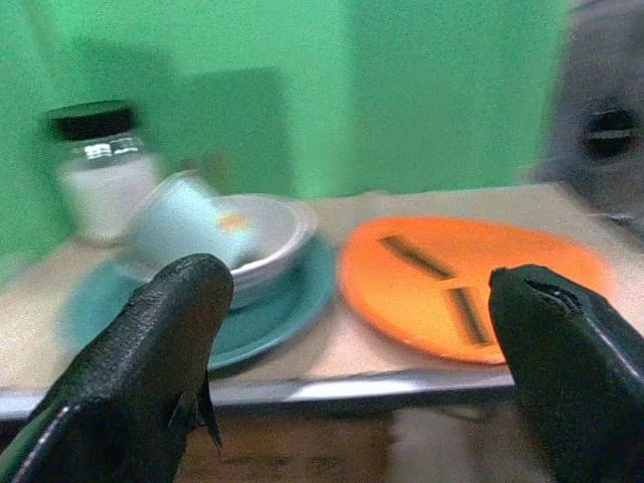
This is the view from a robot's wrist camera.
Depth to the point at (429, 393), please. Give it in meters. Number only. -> 0.279
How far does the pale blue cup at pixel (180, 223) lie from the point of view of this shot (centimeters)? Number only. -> 30.8
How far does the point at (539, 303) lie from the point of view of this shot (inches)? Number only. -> 3.1
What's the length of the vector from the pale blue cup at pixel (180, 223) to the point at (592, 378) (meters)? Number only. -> 0.289
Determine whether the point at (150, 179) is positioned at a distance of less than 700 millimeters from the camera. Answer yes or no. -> yes
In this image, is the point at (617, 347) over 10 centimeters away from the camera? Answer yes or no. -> no
